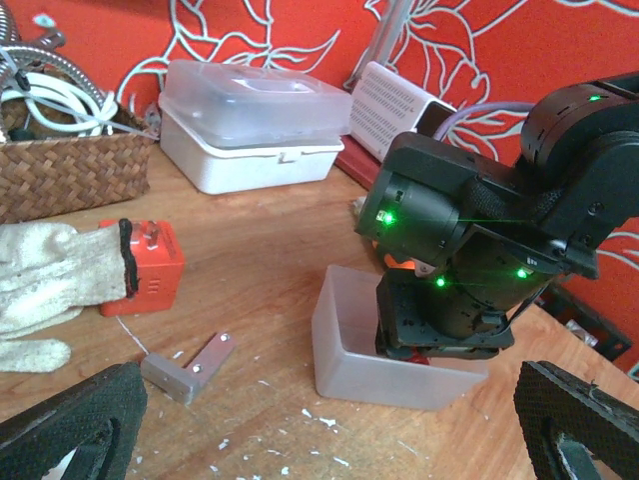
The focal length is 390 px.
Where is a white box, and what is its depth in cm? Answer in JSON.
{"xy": [218, 170], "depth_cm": 50.3}
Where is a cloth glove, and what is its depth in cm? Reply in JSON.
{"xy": [58, 270], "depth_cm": 29.2}
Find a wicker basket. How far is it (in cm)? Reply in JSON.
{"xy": [58, 175], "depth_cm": 36.3}
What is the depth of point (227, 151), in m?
0.489
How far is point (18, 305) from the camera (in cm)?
26.0
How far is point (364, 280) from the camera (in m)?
0.402
